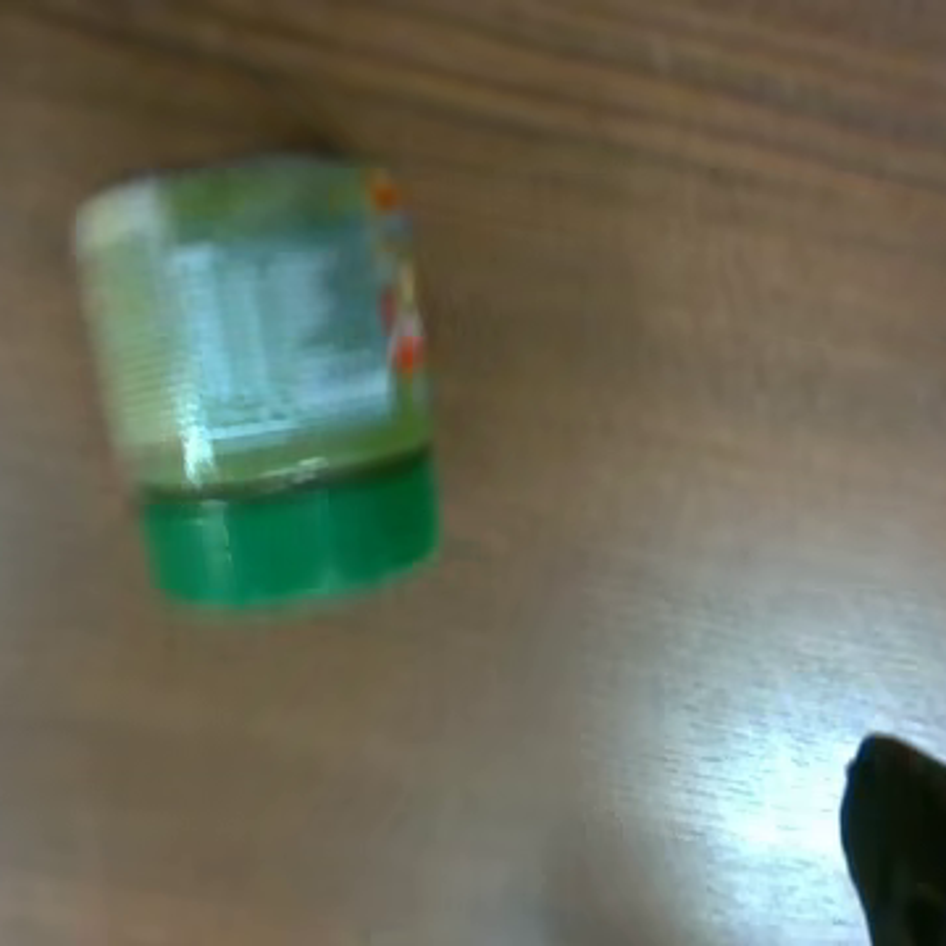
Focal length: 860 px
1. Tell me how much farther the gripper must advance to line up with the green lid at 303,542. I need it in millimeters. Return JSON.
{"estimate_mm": 72}
